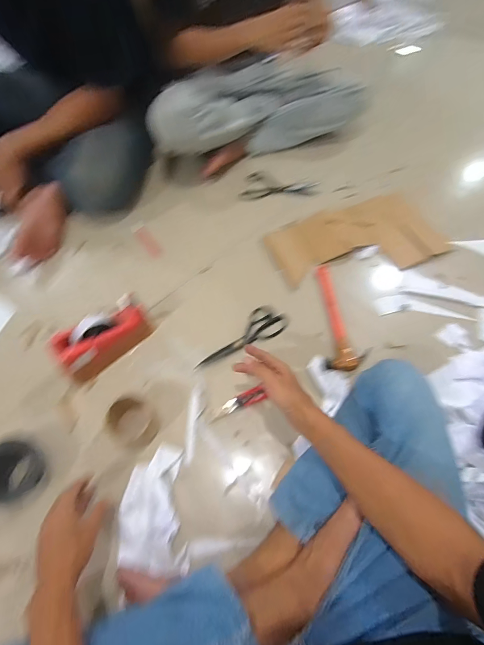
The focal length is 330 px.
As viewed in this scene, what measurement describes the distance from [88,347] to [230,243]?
475 millimetres

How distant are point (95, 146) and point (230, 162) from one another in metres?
0.405

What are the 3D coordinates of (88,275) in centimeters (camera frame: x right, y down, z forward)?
(-38.5, -11.8, 83.3)

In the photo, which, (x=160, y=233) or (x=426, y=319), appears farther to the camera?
(x=160, y=233)

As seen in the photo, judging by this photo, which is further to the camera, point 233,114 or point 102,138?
point 233,114

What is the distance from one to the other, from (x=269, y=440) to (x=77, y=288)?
1.893ft

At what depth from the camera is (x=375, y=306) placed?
31.32 inches

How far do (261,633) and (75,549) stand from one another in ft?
0.868

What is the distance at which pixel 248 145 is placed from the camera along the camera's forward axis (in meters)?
1.073

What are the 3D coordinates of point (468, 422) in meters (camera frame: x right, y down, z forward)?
(0.429, 0.189, 0.628)

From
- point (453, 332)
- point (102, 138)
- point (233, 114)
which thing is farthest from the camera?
point (233, 114)

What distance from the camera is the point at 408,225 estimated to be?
33.57 inches

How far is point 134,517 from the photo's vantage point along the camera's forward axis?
0.560 meters

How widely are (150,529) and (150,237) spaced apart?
2.220 feet

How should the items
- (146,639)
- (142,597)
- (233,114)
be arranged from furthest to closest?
(233,114) > (142,597) > (146,639)

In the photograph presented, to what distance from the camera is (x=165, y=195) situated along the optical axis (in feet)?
3.166

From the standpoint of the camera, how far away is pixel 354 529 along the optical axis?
0.464 metres

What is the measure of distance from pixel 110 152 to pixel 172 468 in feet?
2.598

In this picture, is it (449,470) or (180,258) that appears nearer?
(449,470)

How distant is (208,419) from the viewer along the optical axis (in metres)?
0.644

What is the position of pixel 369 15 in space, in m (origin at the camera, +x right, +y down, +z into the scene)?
(0.620, -1.492, 1.613)

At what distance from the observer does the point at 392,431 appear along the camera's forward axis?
0.500 m

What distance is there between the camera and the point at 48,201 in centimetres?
86.0
